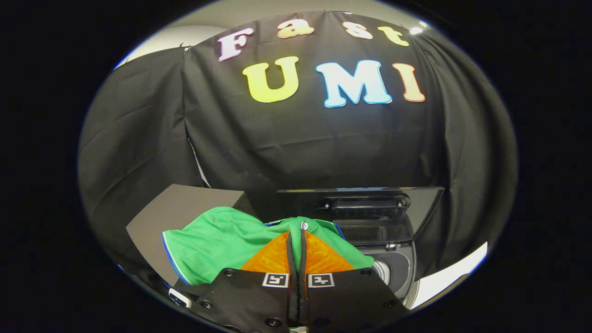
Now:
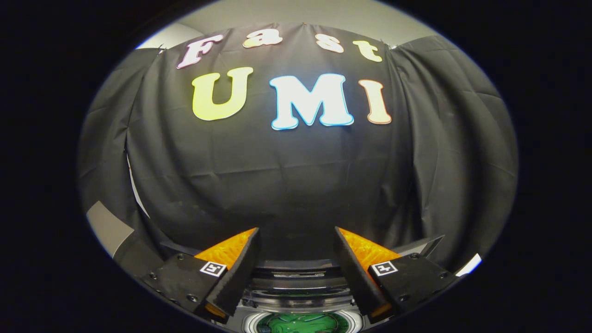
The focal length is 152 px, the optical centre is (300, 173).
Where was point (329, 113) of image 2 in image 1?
[371, 93]
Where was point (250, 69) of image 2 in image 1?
[296, 58]
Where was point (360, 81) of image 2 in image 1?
[393, 65]
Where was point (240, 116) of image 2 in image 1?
[296, 98]
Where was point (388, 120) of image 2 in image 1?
[422, 98]
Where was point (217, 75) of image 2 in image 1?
[266, 64]
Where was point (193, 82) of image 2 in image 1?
[244, 72]
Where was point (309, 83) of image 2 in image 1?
[350, 68]
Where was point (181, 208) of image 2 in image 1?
[247, 176]
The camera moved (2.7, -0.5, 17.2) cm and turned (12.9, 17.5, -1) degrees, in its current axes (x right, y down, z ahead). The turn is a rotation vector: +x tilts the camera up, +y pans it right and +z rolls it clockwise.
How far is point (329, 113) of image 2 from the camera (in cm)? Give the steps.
In image 1: (371, 93)
Lens distortion: too large to triangulate
Depth by eye ≈ 61.6 cm
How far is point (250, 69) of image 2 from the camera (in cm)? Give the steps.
In image 1: (296, 58)
Lens distortion: too large to triangulate
Depth by eye ≈ 55.8 cm
